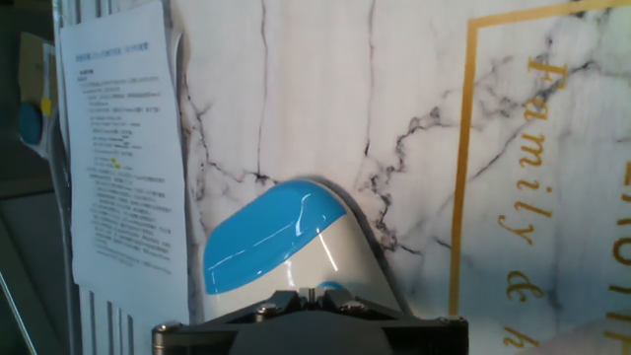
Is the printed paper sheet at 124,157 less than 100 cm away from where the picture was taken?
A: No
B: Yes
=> B: Yes
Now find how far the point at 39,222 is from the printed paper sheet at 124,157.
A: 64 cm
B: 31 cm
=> A: 64 cm
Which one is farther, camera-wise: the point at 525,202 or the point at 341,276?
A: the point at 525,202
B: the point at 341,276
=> B: the point at 341,276
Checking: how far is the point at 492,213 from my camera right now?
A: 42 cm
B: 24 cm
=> B: 24 cm
